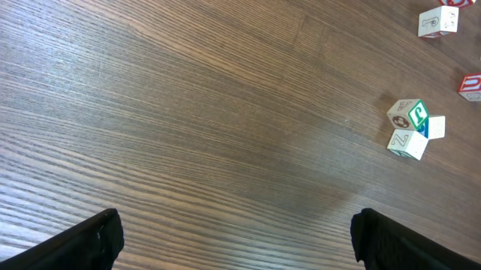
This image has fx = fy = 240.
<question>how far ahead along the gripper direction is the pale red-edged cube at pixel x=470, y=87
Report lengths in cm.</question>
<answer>Only counting the approach direction, the pale red-edged cube at pixel x=470, y=87 is forward of the fingertip plane by 28.1 cm.</answer>
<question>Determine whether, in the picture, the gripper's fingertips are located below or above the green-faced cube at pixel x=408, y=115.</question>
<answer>In the picture, the gripper's fingertips are below the green-faced cube at pixel x=408, y=115.</answer>
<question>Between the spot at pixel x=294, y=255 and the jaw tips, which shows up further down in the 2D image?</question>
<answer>The spot at pixel x=294, y=255 is further down in the 2D image.</answer>
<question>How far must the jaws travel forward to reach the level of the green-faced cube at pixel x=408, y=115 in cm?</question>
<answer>Along the tool axis, the green-faced cube at pixel x=408, y=115 sits beyond the tool tip by 21.2 cm.</answer>
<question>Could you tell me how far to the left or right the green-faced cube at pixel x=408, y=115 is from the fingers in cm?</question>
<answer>To line the gripper up with the green-faced cube at pixel x=408, y=115, it needs to move 21.0 cm right.</answer>
